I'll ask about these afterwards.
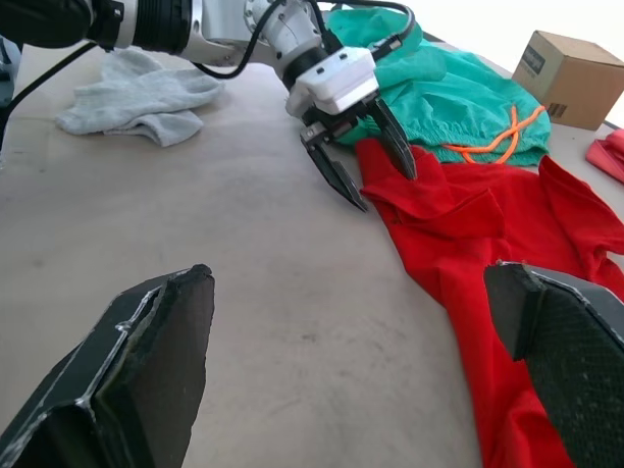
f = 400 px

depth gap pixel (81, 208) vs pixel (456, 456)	10 cm
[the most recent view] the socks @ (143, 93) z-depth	44 cm
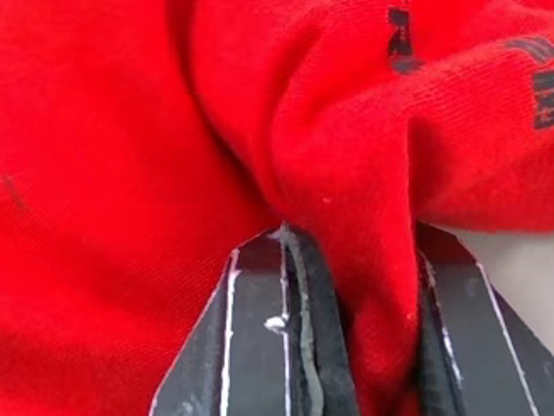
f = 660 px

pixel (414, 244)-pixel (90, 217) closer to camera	pixel (414, 244)
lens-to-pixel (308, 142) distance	8 cm
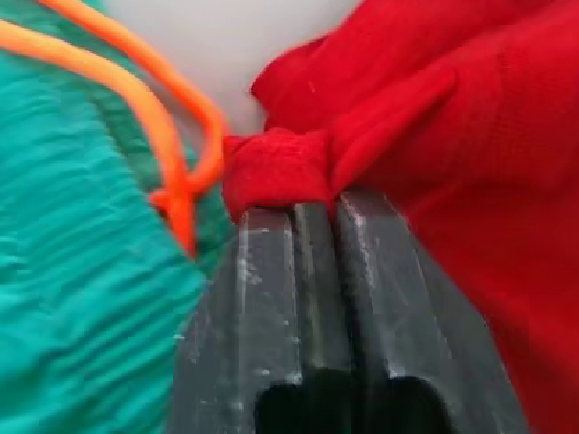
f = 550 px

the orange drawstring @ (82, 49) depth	12 cm
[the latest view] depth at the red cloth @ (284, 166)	8 cm
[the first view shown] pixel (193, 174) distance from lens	36 cm
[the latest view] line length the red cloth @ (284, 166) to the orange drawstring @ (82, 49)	7 cm
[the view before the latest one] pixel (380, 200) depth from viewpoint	7 cm
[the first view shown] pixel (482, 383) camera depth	22 cm
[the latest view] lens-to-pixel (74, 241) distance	9 cm
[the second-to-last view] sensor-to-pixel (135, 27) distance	11 cm
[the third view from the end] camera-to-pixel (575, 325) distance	7 cm
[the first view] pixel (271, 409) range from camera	21 cm
